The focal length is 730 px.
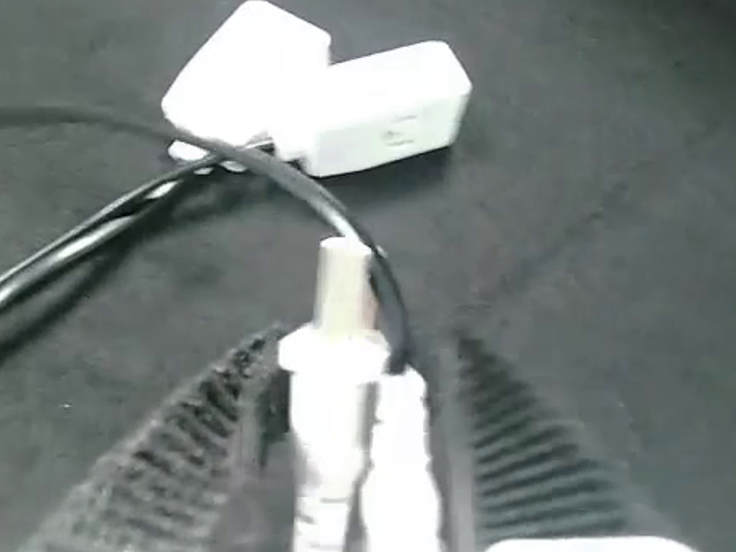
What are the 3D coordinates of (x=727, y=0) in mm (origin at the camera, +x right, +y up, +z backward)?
(151, 115, -305)

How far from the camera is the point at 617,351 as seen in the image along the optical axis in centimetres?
22.0

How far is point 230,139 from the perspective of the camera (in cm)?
21.5

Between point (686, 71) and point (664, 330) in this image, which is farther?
point (686, 71)

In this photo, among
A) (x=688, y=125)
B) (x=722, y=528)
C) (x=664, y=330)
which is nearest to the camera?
(x=722, y=528)

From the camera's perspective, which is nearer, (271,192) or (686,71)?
(271,192)

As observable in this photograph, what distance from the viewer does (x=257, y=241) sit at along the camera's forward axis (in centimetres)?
22.4

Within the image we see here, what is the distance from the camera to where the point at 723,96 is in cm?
27.7

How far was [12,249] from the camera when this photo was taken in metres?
0.214

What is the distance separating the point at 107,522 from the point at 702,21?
0.300 meters

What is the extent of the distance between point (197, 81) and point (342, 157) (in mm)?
50

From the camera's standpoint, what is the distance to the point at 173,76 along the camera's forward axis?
0.252 metres

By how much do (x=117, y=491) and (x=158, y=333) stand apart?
12.3cm

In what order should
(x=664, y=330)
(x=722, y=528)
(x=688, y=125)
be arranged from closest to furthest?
(x=722, y=528), (x=664, y=330), (x=688, y=125)

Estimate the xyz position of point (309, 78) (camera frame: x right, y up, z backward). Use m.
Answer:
(-0.018, 0.061, -0.223)

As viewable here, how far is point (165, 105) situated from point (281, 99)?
3.7 cm

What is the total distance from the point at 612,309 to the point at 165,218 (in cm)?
14.0

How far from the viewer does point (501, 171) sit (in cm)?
24.7

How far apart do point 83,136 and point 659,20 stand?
8.87 inches

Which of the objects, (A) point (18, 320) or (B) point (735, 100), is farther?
(B) point (735, 100)

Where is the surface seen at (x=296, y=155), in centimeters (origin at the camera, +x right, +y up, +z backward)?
(-2.2, 3.7, -22.1)

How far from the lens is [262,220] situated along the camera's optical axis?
228 millimetres

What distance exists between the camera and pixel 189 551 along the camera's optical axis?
82 mm
